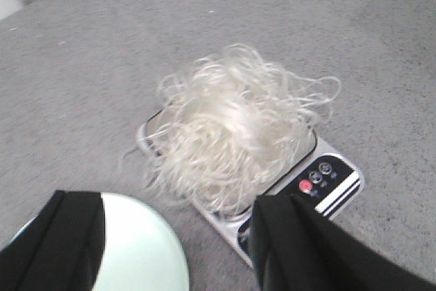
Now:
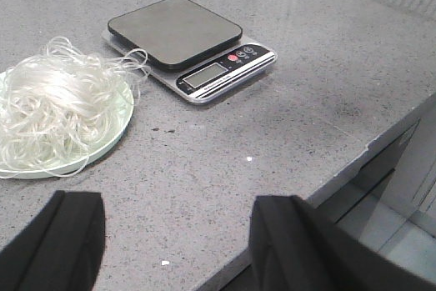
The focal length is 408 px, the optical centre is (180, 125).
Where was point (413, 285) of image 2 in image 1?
on the gripper
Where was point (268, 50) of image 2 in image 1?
[350, 168]
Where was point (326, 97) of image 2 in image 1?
[425, 243]
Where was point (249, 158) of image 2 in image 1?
out of view
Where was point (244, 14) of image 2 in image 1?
[311, 70]
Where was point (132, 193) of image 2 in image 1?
out of view
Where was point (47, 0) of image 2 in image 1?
[61, 51]
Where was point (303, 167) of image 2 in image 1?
out of view
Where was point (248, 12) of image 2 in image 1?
[315, 65]
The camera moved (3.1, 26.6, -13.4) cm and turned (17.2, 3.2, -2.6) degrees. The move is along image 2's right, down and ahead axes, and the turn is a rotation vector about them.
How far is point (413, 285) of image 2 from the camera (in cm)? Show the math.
Match in image 1: it moves with the camera, so can't triangulate
Estimated depth ~ 7.2 cm
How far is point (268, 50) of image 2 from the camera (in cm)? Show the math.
Match in image 1: (350, 168)
Lens distortion: small
Corrected for the turn = (350, 168) rotated by (-17.2, -3.2, 2.6) degrees = (332, 305)
Shift in y = 305 - 50 = 255 px
Pixels from centre = 305 - 125 = 180 px
Depth = (focal length * move down - pixels from centre * move ahead) / shift = (408 * 26.6 - 180 * (-13.4)) / 255 = (10852.8 - (-2412)) / 255 = 13264.8 / 255 = 52.0 cm
